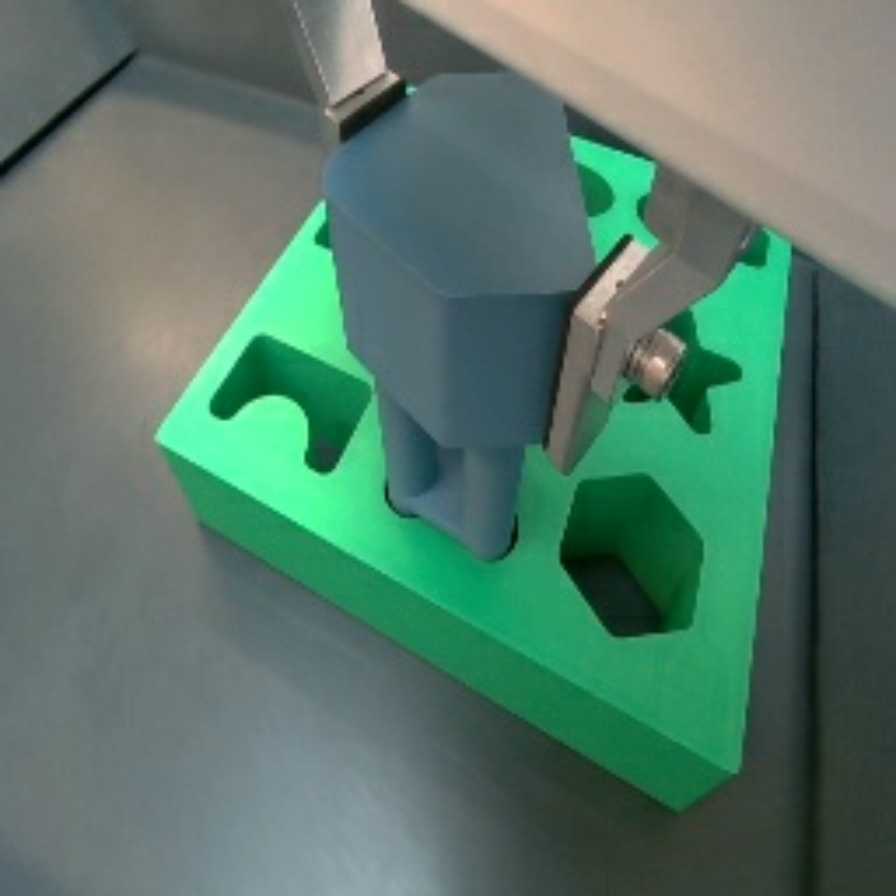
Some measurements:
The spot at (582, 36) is 0.20 m above the table.
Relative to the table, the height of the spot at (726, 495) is 0.05 m.
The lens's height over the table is 0.23 m.
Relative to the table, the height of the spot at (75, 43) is 0.02 m.
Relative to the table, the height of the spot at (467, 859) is 0.00 m.
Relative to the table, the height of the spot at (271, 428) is 0.05 m.
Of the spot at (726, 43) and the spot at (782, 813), the spot at (782, 813) is lower.
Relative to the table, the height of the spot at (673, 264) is 0.17 m.
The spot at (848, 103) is 0.20 m above the table.
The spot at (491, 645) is 0.04 m above the table.
